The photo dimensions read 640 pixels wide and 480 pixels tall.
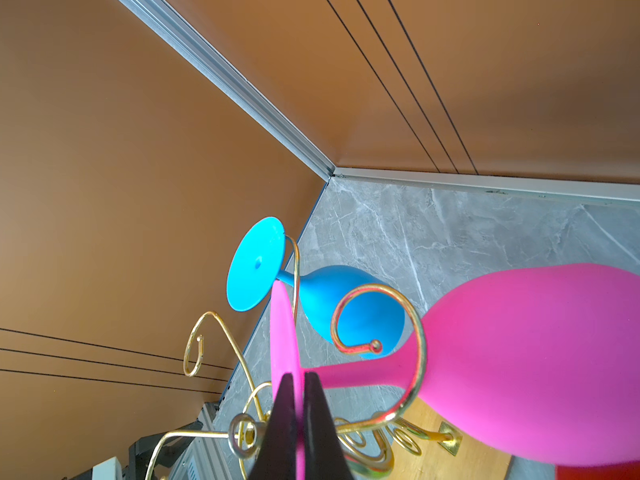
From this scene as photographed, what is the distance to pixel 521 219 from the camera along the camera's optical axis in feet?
1.393

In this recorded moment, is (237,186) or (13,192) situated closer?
(13,192)

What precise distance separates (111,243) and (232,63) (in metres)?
0.444

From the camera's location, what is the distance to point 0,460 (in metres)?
0.504

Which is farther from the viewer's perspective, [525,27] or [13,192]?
[13,192]

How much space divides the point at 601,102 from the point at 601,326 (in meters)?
0.317

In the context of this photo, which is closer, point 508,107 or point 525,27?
point 525,27

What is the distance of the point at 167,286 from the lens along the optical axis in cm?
62.2

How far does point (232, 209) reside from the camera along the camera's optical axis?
0.676 metres

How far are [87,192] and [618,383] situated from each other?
694mm

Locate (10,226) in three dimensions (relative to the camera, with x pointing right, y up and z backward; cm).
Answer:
(-54.9, 2.3, -43.5)

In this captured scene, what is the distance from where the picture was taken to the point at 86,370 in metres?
0.559

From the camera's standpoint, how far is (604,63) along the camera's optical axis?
269 mm

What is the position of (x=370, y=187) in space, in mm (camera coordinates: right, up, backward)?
(118, 120, -654)

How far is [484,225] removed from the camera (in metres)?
0.454

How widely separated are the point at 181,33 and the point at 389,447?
70.0 cm

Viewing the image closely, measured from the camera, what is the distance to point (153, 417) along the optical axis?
0.676 metres
